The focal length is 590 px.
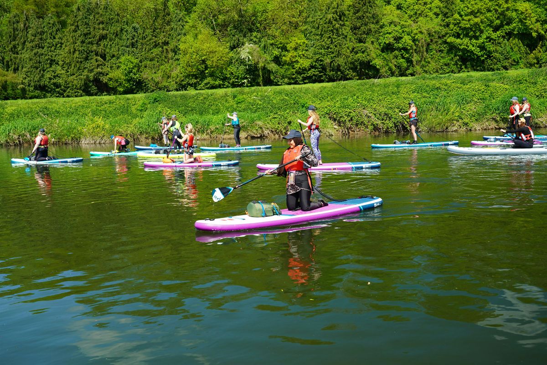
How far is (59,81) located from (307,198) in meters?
47.9

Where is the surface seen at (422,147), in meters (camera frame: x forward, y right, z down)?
(24.72, 6.24, -1.48)

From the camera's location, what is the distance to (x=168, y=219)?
11680 millimetres

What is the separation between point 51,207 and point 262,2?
44342mm

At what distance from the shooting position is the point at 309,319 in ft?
20.3

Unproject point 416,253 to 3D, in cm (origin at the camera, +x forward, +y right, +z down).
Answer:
(835, 203, 100)

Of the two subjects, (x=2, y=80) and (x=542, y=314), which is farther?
(x=2, y=80)

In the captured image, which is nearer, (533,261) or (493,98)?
(533,261)

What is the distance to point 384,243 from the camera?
8992 mm

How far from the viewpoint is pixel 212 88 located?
50.2 m

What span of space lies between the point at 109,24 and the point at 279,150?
118 feet

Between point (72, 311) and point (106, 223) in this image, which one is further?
point (106, 223)

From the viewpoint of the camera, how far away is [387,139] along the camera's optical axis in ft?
100

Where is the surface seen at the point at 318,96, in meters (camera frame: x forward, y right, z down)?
(40.16, 3.05, -5.84)

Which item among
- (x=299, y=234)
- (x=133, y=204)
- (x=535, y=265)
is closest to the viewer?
(x=535, y=265)

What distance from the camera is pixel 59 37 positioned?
54812mm

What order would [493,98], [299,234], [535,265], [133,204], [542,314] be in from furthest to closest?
[493,98]
[133,204]
[299,234]
[535,265]
[542,314]

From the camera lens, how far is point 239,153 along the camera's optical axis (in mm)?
25797

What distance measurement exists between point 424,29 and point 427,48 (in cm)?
160

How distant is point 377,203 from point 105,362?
7.20m

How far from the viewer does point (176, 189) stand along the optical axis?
15828 mm

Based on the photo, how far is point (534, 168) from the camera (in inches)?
649

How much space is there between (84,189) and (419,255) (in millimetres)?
11290
